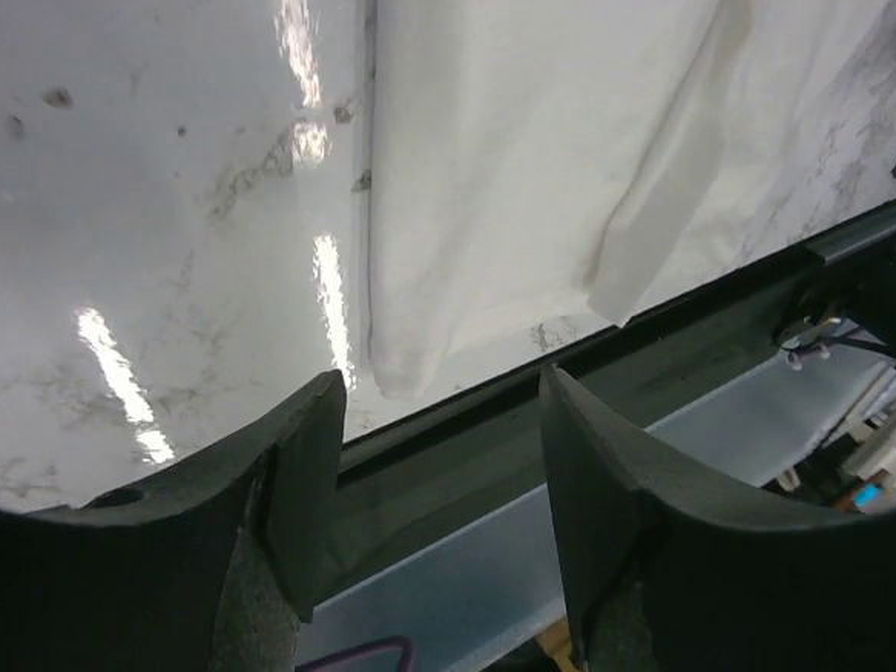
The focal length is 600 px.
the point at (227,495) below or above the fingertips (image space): Below
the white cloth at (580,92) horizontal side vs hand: Right
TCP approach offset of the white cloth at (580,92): 0.12 metres
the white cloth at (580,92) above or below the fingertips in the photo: Above
